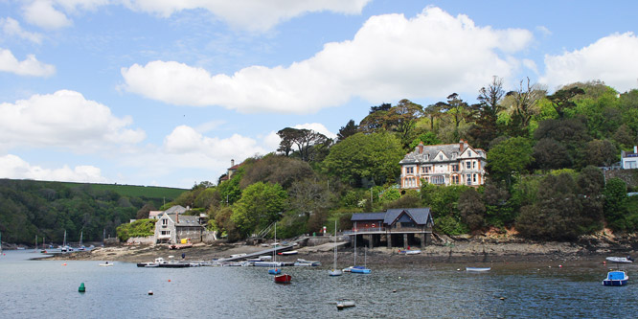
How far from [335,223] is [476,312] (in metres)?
40.6

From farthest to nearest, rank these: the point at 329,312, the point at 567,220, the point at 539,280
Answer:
the point at 567,220 > the point at 539,280 > the point at 329,312

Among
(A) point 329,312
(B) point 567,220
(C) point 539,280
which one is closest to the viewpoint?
(A) point 329,312

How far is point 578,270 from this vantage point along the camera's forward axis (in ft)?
177

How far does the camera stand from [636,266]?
5478 cm

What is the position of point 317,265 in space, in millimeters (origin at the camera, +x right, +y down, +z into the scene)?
(-188, 13933, 68000)

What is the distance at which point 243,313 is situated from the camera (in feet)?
128

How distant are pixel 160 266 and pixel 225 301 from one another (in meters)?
35.9

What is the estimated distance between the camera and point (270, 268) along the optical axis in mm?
66812

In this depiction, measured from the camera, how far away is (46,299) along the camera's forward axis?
48750 millimetres

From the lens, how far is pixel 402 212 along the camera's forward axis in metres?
73.6

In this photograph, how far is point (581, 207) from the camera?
66.8 metres

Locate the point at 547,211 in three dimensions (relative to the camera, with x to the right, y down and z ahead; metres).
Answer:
(29.47, 6.67, 66.94)

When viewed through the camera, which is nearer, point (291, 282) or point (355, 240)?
point (291, 282)

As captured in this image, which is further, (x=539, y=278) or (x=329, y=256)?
(x=329, y=256)

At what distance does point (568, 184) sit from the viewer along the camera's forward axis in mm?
68312

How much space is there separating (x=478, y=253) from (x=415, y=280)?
739 inches

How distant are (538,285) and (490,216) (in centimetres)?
2901

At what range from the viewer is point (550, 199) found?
221 ft

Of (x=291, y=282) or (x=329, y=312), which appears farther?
(x=291, y=282)

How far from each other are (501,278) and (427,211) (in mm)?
23041

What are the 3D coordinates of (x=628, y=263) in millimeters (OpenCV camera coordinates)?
(33982, 11450, 56906)

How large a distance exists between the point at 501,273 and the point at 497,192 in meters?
21.8
